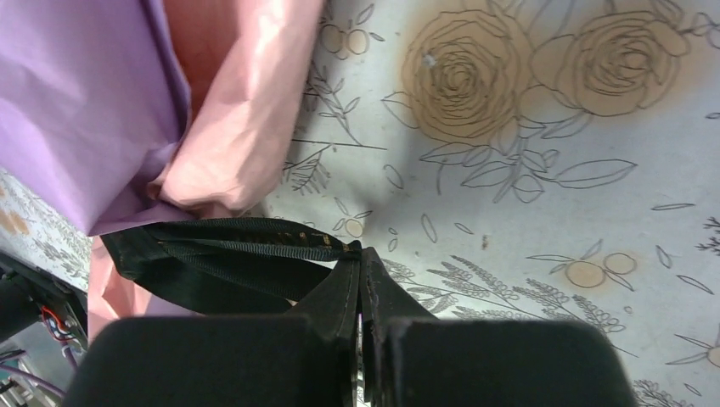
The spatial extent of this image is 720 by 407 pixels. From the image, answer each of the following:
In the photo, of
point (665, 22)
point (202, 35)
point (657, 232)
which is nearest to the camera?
point (665, 22)

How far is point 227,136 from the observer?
0.384 ft

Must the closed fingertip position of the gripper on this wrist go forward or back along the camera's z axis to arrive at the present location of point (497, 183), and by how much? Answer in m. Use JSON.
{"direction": "back", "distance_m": 0.025}

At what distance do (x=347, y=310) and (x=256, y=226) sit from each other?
73mm

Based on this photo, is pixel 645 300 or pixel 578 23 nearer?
pixel 578 23

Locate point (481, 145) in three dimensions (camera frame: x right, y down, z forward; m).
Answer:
(0.039, -0.021, 0.122)

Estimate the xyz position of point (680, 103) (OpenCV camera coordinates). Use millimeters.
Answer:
(81, -27, 93)

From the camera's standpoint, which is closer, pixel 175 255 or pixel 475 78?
pixel 475 78

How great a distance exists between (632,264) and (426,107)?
0.083 meters

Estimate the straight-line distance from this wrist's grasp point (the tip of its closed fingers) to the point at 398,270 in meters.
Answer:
0.023

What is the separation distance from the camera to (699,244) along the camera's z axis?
10.5 centimetres

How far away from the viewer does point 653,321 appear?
12.1 centimetres

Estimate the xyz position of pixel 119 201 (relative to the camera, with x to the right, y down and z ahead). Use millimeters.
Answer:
(-87, -2, 129)

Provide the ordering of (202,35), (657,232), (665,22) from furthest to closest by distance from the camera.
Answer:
(202,35), (657,232), (665,22)

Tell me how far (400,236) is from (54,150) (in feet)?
0.388

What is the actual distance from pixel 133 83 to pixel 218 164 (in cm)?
3.6

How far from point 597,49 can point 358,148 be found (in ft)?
0.270

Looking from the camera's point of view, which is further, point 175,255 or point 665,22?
point 175,255

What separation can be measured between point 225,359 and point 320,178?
0.132 m

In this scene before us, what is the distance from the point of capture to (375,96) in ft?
0.431

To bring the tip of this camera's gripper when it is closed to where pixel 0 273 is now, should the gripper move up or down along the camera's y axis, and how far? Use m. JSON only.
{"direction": "down", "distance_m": 0.062}

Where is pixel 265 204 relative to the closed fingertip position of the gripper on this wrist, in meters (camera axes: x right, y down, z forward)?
(-0.048, -0.020, 0.033)

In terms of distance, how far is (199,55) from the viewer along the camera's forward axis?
13.6 centimetres

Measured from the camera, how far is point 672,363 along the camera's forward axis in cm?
12.4

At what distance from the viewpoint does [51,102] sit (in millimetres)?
99

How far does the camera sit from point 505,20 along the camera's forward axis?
10.3 centimetres

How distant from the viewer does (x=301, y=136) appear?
0.155 metres
